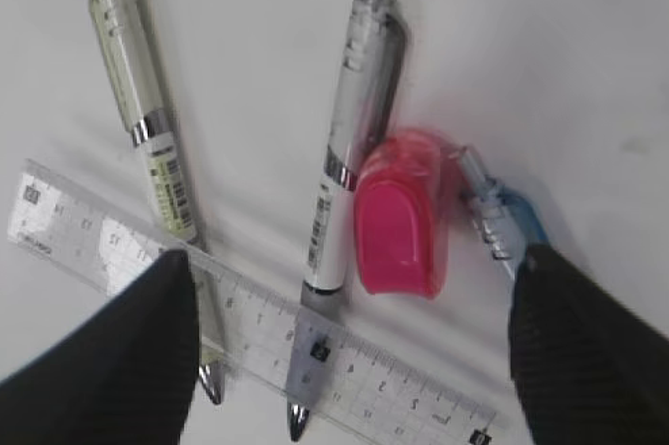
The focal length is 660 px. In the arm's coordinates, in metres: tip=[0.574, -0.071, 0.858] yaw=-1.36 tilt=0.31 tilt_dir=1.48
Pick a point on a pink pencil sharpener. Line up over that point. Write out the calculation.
Pink pencil sharpener: at (402, 215)
Where the gripper would land: (388, 193)
Gap right in the image ≈ 0.003 m
Gap up in the image ≈ -0.005 m
Image right, in the arm's axes = (cos(yaw), sin(yaw)) = (cos(-1.36), sin(-1.36)) = (0.209, -0.978)
Image up, in the arm's axes = (-sin(yaw), cos(yaw)) = (0.978, 0.209)
Move = gap right × image right + gap up × image up = 0.003 × (0.209, -0.978) + (-0.005) × (0.978, 0.209) = (-0.004, -0.004) m
Goal = tip + move = (0.574, -0.071) + (-0.004, -0.004) = (0.570, -0.075) m
Distance to move = √((-0.004)² + (-0.004)²) = 0.006 m
Lined up before moving (within 0.02 m)? 0.006 < 0.02, so yes
